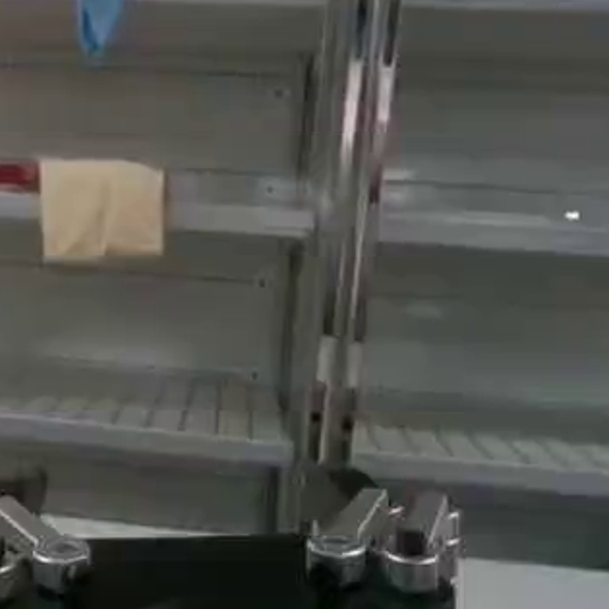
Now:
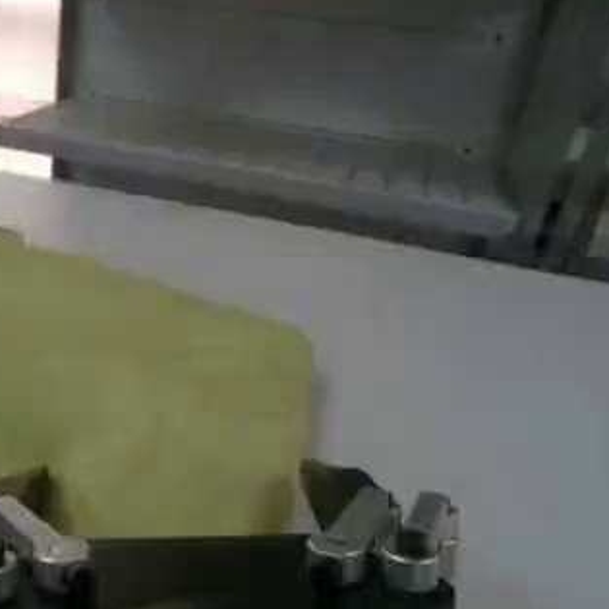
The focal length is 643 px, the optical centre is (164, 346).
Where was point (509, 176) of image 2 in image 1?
[287, 403]
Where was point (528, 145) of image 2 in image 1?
[296, 378]
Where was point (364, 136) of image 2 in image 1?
[167, 368]
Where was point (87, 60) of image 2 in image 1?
out of view
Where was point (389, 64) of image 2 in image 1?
[178, 308]
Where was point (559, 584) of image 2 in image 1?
out of view
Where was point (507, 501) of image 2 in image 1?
out of view
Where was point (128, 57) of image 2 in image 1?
out of view
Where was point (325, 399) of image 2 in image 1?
out of view
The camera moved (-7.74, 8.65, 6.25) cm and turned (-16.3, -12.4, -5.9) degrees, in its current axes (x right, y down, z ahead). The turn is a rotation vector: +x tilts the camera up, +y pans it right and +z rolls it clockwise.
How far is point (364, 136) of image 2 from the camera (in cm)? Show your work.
Same point in image 1: (167, 368)
Lens distortion: small
Corrected for the turn = (167, 368) rotated by (16.3, 12.4, 5.9) degrees = (319, 187)
Disparity in y = 187 - 136 = 51 px
Pixels from centre = 187 - 346 = -159 px
Depth = (focal length · move down - pixels from centre · move ahead) / disparity = (643 · 8.65 - (-159) · 6.25) / 51 = (5561.95 - (-993.75)) / 51 = 6555.7 / 51 = 128.5 cm
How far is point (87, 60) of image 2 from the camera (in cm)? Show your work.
Same point in image 1: out of view, so can't triangulate
Depth by eye ≈ 139.5 cm
